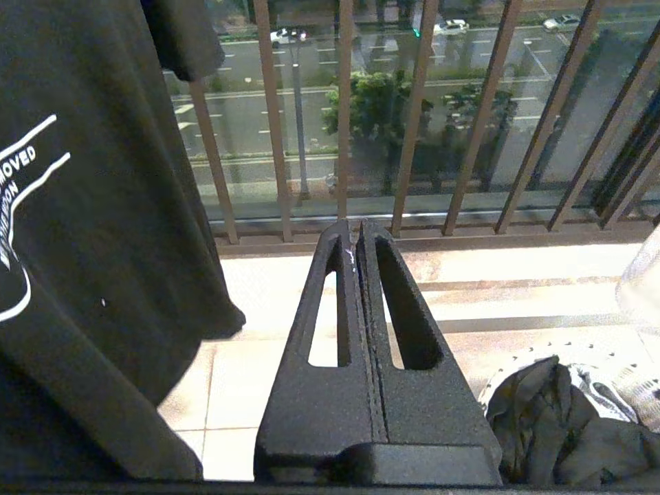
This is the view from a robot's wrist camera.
Which is the far one, pixel (514, 155) or pixel (290, 35)? Format: JSON
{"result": "pixel (514, 155)"}
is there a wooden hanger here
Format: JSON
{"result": false}
So how far away from us is pixel (544, 48) in this picture, in millimetres? A rough figure will do. Format: JSON
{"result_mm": 909}
